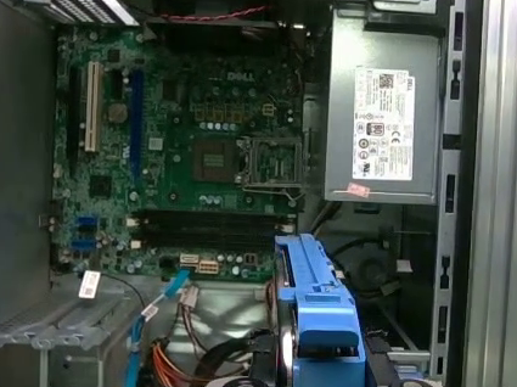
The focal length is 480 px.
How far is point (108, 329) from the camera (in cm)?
37.9
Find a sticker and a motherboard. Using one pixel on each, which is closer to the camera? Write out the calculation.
Sticker: at (382, 138), depth ≈ 33.8 cm
Motherboard: at (178, 174), depth ≈ 47.3 cm
Compare the depths: 33.8 < 47.3
Closer to the camera: sticker
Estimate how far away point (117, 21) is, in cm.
45.2
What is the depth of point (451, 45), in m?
0.329
